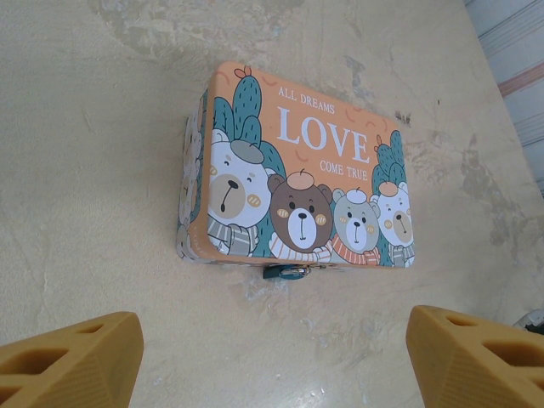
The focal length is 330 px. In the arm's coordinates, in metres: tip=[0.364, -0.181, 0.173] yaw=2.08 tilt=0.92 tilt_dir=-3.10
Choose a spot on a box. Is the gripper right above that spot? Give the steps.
Box: pixel (295, 174)
Going straight down, the gripper lands at: (156, 322)
Gap right in the picture ≈ 0.065 m
Gap up in the picture ≈ 0.094 m
Picture right, in the arm's axes = (cos(yaw), sin(yaw)) = (cos(2.08), sin(2.08)) = (-0.487, 0.873)
Picture up, in the arm's axes = (-sin(yaw), cos(yaw)) = (-0.873, -0.487)
Move = gap right * picture right + gap up * picture up = 0.065 * (-0.487, 0.873) + 0.094 * (-0.873, -0.487) = (-0.114, 0.011) m
Goal = tip + move = (0.364, -0.181) + (-0.114, 0.011) = (0.250, -0.170) m
Distance to move = sqrt((-0.114)^2 + 0.011^2) = 0.115 m
Lined up (within 0.02 m)? 0.115 >= 0.02, so no
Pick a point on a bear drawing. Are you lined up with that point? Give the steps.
Bear drawing: pixel (355, 214)
Going straight down, the gripper lands at: (156, 322)
Gap right in the picture ≈ 0.118 m
Gap up in the picture ≈ 0.075 m
Picture right, in the arm's axes = (cos(yaw), sin(yaw)) = (cos(2.08), sin(2.08)) = (-0.487, 0.873)
Picture up, in the arm's axes = (-sin(yaw), cos(yaw)) = (-0.873, -0.487)
Move = gap right * picture right + gap up * picture up = 0.118 * (-0.487, 0.873) + 0.075 * (-0.873, -0.487) = (-0.123, 0.066) m
Goal = tip + move = (0.364, -0.181) + (-0.123, 0.066) = (0.241, -0.115) m
Distance to move = sqrt((-0.123)^2 + 0.066^2) = 0.140 m
Lined up (within 0.02 m)? 0.140 >= 0.02, so no
